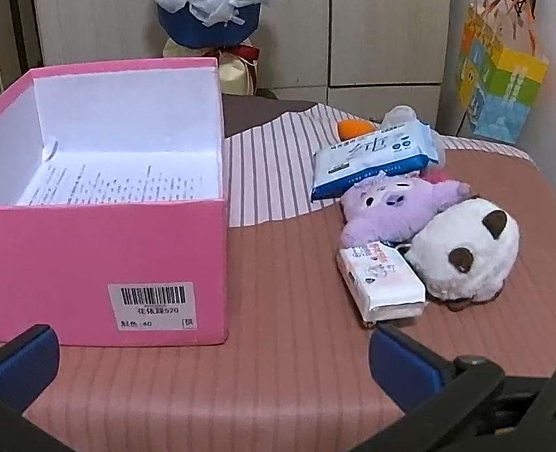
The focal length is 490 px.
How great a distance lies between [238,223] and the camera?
421 millimetres

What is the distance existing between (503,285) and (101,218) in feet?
0.927

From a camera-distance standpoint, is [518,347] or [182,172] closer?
[518,347]

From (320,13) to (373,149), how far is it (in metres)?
0.786

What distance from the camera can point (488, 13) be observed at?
0.862 meters

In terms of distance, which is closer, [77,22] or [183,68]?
[183,68]

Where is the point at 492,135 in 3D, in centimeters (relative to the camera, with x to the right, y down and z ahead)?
(44.0, -17.8, 90.5)

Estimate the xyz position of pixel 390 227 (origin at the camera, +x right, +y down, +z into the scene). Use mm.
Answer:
(86, 2, 363)

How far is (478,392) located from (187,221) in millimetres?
184

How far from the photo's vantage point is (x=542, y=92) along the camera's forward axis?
2.772ft

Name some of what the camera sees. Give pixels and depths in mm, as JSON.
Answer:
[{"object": "pink box", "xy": [74, 264], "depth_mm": 250}]

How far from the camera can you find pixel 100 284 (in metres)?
0.260

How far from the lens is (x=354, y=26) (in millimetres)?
1132

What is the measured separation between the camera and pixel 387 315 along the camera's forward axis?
30.7cm

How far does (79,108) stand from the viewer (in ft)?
1.556

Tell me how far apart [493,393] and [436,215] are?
0.274 metres

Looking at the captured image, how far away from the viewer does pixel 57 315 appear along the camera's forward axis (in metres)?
0.271

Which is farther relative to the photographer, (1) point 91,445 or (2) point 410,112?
(2) point 410,112
